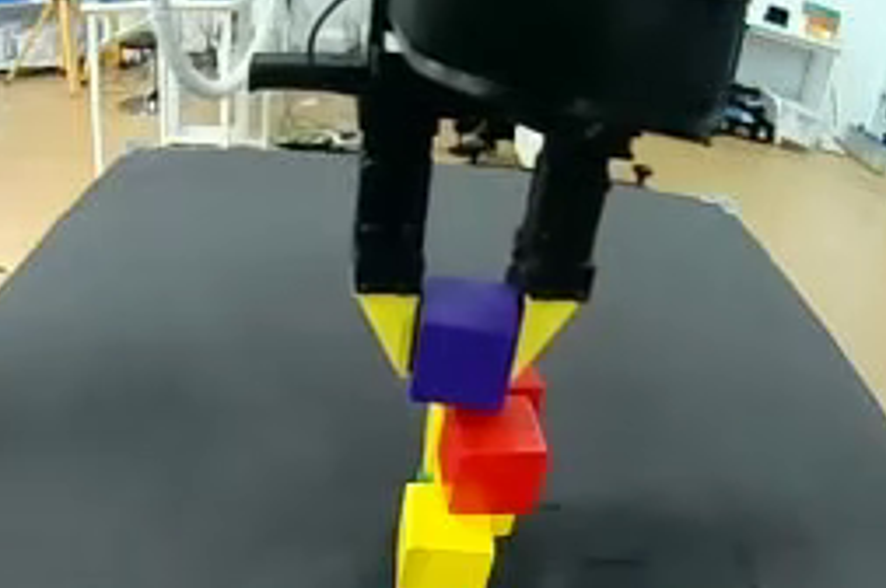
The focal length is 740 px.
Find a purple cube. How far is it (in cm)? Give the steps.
Pixel: (464, 337)
Edge pixels: (455, 408), (475, 280)
Span in the image = sqrt((475 - 455)^2 + (408 - 280)^2) = 130 px
Real span: about 4.2 cm
Distance from the camera = focal length * real span / span in the image = 740 * 4.2 / 130 = 23.9 cm
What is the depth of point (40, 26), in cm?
357.2
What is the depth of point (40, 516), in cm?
33.8
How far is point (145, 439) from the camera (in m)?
0.392
